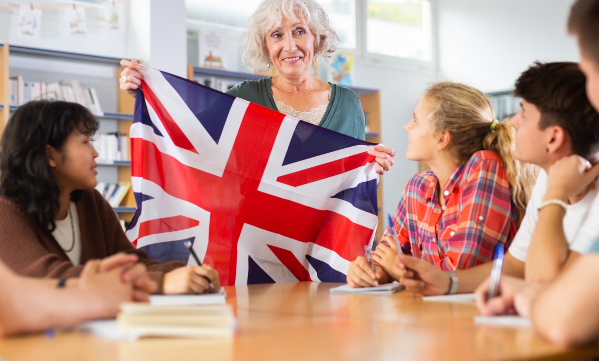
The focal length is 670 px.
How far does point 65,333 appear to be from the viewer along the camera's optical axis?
1299 mm

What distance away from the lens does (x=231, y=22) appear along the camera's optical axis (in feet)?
23.9

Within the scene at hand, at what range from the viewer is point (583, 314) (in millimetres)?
1162

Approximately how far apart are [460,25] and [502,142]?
7.02m

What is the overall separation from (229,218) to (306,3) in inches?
42.3

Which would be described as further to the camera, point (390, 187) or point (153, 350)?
point (390, 187)

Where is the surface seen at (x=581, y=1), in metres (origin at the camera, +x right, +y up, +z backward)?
(0.55, 0.35, -1.31)

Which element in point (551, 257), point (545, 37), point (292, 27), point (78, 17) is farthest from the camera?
point (545, 37)

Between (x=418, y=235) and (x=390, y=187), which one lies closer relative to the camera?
(x=418, y=235)

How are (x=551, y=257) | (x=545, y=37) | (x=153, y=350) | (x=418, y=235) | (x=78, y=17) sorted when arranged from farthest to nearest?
(x=545, y=37)
(x=78, y=17)
(x=418, y=235)
(x=551, y=257)
(x=153, y=350)

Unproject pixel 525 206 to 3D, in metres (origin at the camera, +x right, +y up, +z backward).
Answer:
(0.72, -0.08, -2.19)

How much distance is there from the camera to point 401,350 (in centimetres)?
114

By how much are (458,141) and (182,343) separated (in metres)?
1.45

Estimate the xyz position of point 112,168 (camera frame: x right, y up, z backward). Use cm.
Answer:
(-173, 11, -617)

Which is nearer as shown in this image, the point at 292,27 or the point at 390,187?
the point at 292,27

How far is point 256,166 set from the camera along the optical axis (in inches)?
103

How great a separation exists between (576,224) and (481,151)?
1.61ft

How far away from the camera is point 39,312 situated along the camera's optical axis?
48.4 inches

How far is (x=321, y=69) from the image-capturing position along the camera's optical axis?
763 centimetres

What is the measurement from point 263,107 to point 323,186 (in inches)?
15.5

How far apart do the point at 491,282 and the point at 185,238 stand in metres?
1.31

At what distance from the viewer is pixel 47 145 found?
198 centimetres

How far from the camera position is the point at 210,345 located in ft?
3.95
